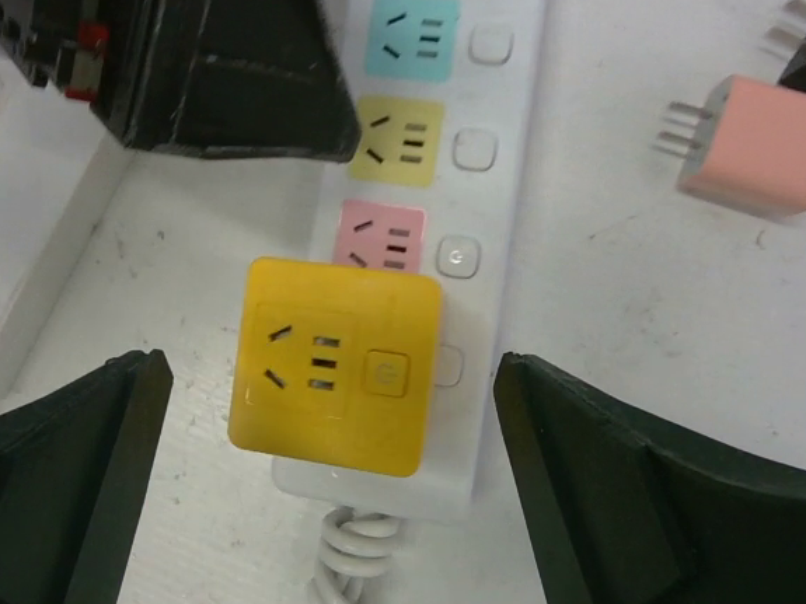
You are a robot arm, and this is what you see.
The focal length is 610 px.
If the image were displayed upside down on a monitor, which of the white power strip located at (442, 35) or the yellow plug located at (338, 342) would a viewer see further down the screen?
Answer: The white power strip
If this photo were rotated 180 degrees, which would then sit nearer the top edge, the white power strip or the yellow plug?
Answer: The yellow plug
